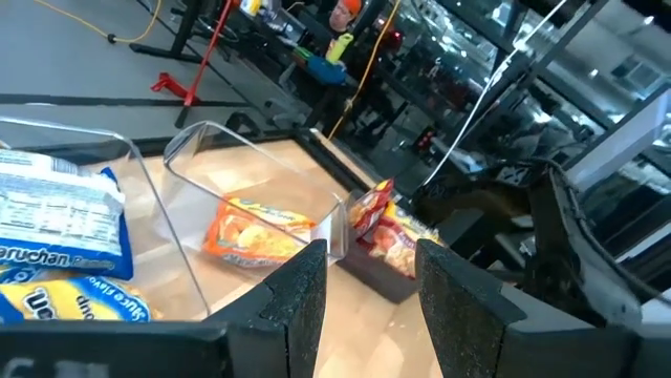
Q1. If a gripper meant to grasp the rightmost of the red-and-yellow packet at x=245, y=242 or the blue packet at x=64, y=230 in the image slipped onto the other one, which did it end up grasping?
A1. the blue packet

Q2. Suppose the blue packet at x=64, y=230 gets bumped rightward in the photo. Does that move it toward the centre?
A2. yes

